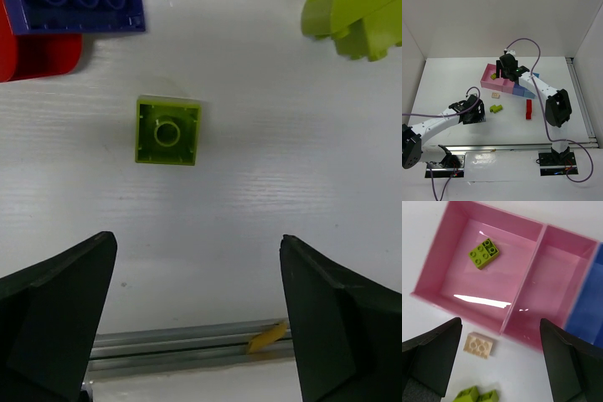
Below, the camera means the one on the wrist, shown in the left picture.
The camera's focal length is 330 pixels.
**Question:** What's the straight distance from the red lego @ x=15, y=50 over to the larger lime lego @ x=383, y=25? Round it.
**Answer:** ~16 cm

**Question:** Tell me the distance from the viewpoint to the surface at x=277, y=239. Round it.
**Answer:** ~23 cm

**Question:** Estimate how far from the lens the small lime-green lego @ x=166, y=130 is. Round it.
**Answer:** ~17 cm

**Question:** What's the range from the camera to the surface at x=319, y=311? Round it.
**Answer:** ~9 cm

